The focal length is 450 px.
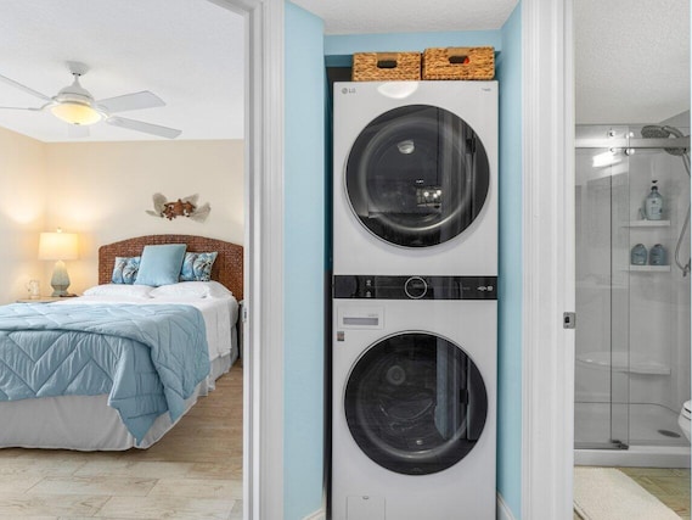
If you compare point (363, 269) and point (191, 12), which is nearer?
point (363, 269)

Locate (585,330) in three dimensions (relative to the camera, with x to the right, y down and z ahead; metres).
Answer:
(1.42, 0.42, 2.73)

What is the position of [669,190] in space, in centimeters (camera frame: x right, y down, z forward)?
(178, -38, 254)

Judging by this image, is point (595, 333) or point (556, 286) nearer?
point (556, 286)

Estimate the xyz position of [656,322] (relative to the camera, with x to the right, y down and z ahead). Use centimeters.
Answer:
(178, 36, 264)

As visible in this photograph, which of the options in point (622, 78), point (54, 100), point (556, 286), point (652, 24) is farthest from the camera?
point (54, 100)

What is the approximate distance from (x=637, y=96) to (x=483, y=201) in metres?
1.39

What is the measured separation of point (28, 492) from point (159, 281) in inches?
110

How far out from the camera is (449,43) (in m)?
2.05

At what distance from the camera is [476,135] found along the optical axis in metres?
1.88

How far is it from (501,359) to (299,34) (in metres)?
1.57

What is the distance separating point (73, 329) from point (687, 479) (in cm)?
346

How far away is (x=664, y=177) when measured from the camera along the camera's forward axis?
2572 mm

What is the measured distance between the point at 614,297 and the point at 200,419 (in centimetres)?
283

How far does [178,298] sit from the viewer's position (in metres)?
4.44

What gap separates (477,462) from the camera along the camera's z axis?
1891mm

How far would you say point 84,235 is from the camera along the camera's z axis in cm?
534

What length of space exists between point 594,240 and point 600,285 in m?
0.27

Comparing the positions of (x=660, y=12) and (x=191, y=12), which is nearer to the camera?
(x=660, y=12)

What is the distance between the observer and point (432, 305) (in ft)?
6.24

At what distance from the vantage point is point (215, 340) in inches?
161

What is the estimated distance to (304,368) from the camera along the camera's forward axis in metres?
1.81

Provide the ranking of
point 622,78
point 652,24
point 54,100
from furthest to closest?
point 54,100 > point 622,78 > point 652,24
